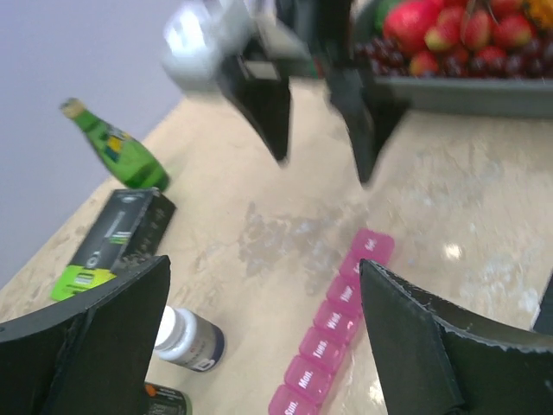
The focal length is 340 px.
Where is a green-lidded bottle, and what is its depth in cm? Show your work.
Pixel: (123, 155)
Endpoints: (101, 159), (127, 133)
Apparent size = √((127 - 101)² + (159 - 133)²) = 37 px
True size ≈ 5.3 cm
Distance = focal length × true size / apparent size = 340 × 5.3 / 37 = 48.7 cm
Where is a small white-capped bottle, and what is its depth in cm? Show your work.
Pixel: (188, 341)
Endpoints: (181, 365), (199, 316)
Apparent size = √((199 - 181)² + (365 - 316)²) = 52 px
True size ≈ 4.7 cm
Distance = focal length × true size / apparent size = 340 × 4.7 / 52 = 30.7 cm
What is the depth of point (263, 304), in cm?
37.8
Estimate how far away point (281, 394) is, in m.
0.295
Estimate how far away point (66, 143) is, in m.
0.602
